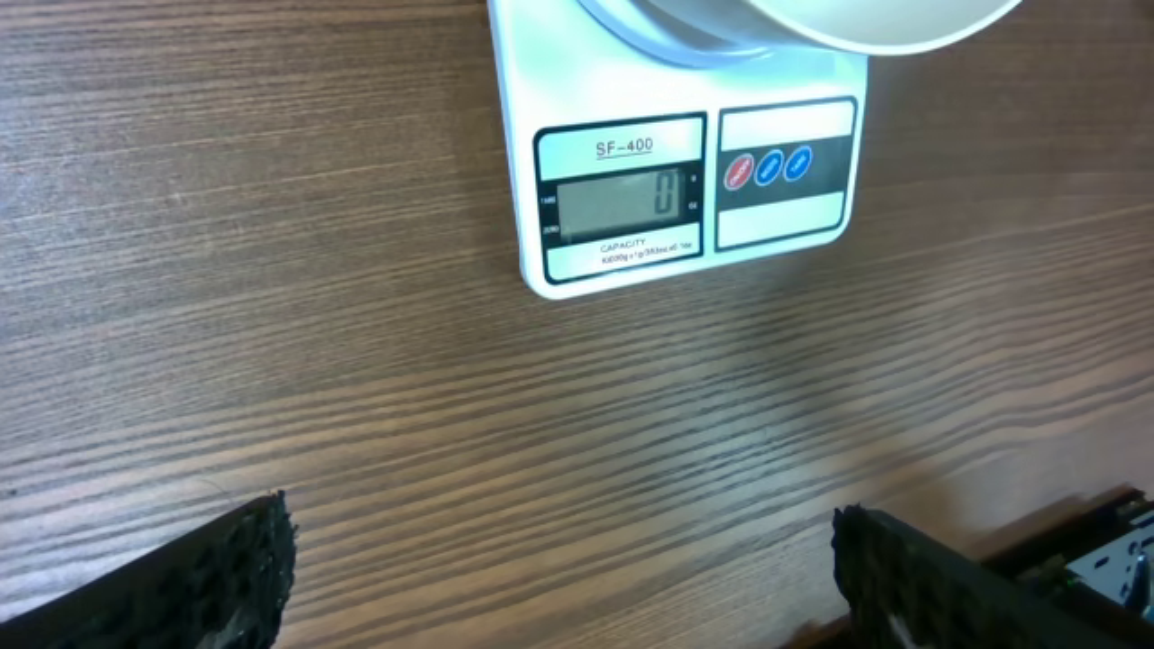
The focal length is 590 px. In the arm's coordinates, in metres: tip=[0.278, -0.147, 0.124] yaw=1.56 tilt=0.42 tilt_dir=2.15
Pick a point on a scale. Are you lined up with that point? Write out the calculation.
Scale: at (682, 134)
Spot straight below the gripper: (448, 336)
Error right in the image: about 0.084 m
Error up in the image: about 0.075 m
Image right, in the arm's axes = (cos(yaw), sin(yaw)) = (cos(1.56), sin(1.56)) = (0.011, 1.000)
Image up, in the arm's axes = (-sin(yaw), cos(yaw)) = (-1.000, 0.011)
Move = error right * image right + error up * image up = 0.084 * (0.011, 1.000) + 0.075 * (-1.000, 0.011) = (-0.074, 0.085) m
New position = tip + move = (0.278, -0.147) + (-0.074, 0.085) = (0.204, -0.062) m
Length of the move = sqrt((-0.074)^2 + 0.085^2) = 0.113 m
Lined up (within 0.02 m)? 0.113 >= 0.02, so no
